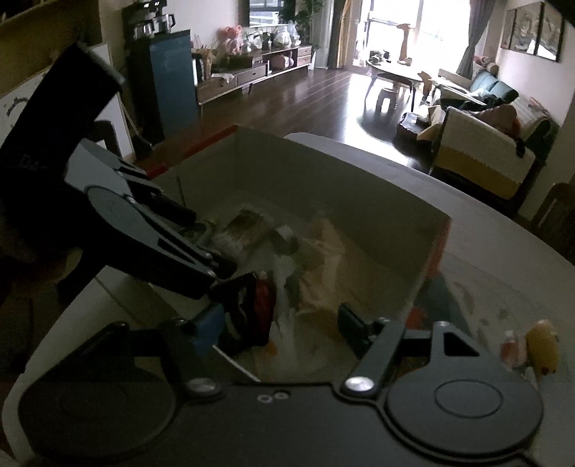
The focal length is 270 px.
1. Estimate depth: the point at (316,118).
~235.4 cm.
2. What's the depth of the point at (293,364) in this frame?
~20.7 cm.
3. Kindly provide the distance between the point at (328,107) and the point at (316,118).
~36.9 cm.
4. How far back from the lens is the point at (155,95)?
~163.1 cm.
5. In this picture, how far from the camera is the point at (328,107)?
~256.6 cm.
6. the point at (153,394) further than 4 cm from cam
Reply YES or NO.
YES.
